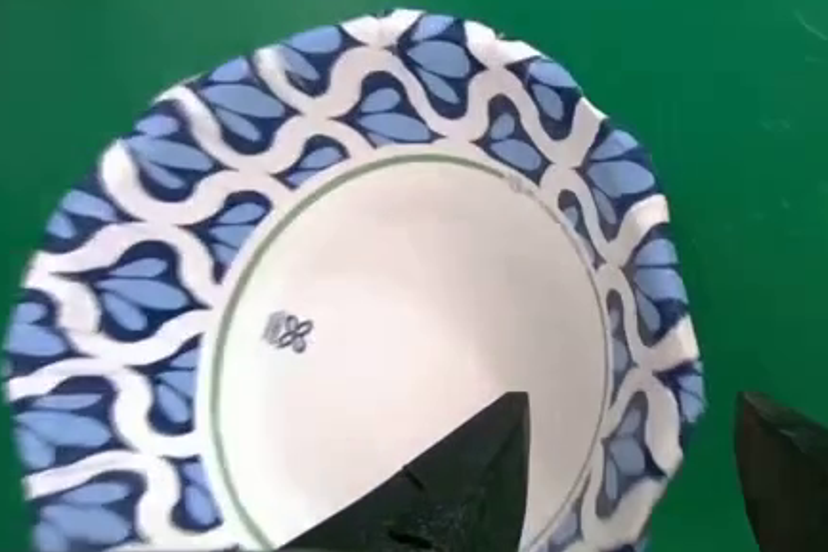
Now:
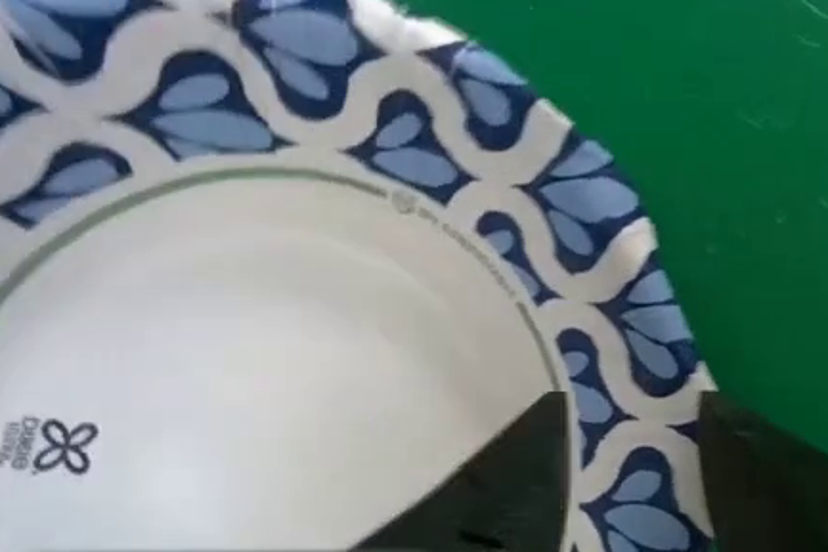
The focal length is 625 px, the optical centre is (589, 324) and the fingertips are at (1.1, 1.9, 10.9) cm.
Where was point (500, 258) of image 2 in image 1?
[574, 231]
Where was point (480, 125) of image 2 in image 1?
[547, 119]
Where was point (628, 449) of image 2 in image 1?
[631, 393]
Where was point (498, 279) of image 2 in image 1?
[575, 249]
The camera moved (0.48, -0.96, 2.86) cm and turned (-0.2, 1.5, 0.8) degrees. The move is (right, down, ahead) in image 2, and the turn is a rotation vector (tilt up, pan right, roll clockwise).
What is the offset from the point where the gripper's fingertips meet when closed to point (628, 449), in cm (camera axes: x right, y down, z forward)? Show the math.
Match in image 1: (631, 393)
Lens distortion: small
Without the rotation = (631, 393) rotated by (0.2, -1.5, -0.8) degrees = (616, 390)
Shift in y = 390 - 449 = -59 px
Pixels from centre = 390 - 324 = 66 px
Depth = (focal length · move down - pixels from centre · move ahead) / shift = (625 · (-0.96) - 66 · 2.86) / (-59) = (-600 - 188.76) / (-59) = -788.76 / (-59) = 13.4 cm
Right of the camera = (x - centre x) · depth / focal length = (628 - 589) · 13.4 / 625 = 0.8 cm
Down from the camera = (y - centre y) · depth / focal length = (449 - 324) · 13.4 / 625 = 2.7 cm
From the fingertips = (right, down, depth) - fingertips = (0.8, 2.7, 13.4) - (1.1, 1.9, 10.9) = (-0.3, 0.8, 2.5) cm
If I closed now, would that point be between the fingertips? no
